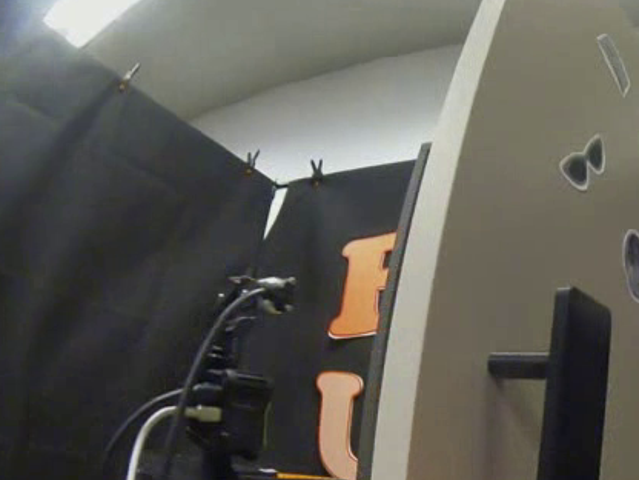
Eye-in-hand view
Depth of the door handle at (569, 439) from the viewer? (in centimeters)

12.8

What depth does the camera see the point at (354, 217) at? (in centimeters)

125.3

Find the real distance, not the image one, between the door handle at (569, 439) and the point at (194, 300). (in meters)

1.323

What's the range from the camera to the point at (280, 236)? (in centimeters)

137.7

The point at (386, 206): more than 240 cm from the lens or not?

no

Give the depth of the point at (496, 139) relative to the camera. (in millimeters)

198

